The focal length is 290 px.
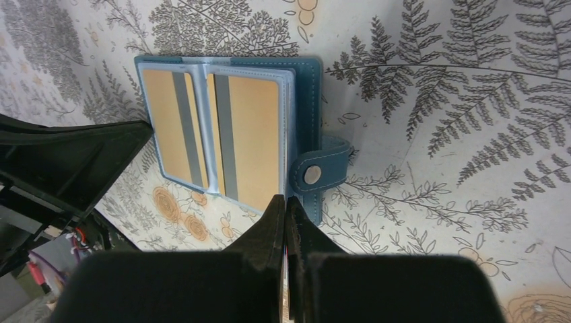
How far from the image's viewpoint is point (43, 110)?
36.0 cm

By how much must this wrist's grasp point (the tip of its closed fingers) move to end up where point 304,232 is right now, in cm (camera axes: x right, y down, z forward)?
(0.6, 0.3, -5.7)

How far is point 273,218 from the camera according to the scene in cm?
10.6

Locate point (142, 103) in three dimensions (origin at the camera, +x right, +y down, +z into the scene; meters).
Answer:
(-0.122, -0.051, 0.243)

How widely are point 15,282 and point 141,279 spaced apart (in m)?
2.85

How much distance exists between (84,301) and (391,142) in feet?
0.45

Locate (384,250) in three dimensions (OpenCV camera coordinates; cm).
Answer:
(5.6, 5.0, 17.0)

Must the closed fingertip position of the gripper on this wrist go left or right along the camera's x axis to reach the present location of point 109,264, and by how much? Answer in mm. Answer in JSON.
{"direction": "left", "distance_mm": 19}

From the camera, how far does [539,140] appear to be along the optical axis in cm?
11.3

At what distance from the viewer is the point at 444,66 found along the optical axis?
12.0cm

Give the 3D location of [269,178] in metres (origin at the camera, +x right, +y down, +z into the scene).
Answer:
(-0.012, 0.008, 0.178)

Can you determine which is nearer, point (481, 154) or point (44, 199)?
point (481, 154)

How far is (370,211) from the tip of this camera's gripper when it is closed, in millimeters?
51

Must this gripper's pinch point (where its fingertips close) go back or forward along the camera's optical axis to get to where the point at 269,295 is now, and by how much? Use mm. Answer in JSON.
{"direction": "back", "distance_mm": 98}

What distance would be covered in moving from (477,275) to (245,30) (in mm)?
165

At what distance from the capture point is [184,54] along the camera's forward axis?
0.640ft

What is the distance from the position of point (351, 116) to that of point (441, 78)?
0.04m

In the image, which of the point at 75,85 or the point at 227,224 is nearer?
the point at 227,224

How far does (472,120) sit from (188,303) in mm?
132

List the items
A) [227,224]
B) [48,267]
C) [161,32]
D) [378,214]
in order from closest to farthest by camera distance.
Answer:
[378,214], [161,32], [227,224], [48,267]

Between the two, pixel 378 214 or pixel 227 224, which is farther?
pixel 227 224

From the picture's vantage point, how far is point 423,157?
0.14 m

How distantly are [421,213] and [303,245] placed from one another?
0.10 meters

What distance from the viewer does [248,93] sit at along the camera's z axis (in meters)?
0.16

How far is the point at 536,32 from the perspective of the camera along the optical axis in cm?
10.2

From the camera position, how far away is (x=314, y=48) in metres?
0.15

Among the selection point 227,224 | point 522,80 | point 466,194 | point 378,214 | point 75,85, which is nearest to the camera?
point 522,80
